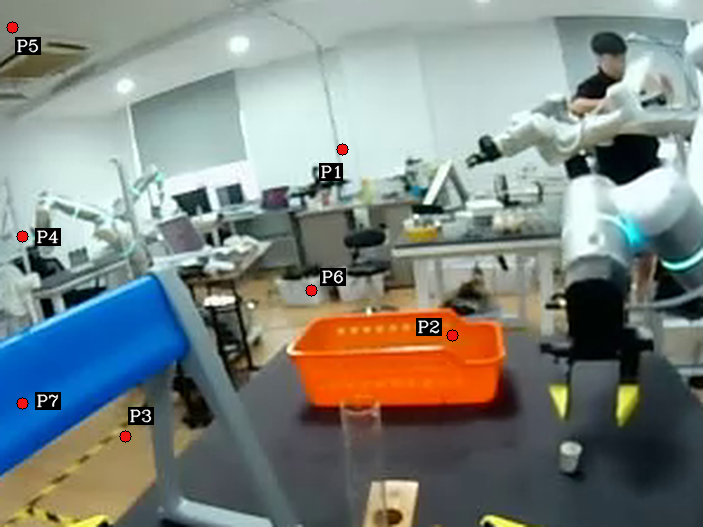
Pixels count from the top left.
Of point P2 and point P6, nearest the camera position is point P2.
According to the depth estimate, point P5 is 8.4 ft from the camera.
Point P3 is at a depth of 7.2 ft.
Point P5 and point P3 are 9.3 ft apart.
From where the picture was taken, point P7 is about 0.8 ft away.
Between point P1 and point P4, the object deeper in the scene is point P1.
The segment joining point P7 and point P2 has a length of 2.1 ft.
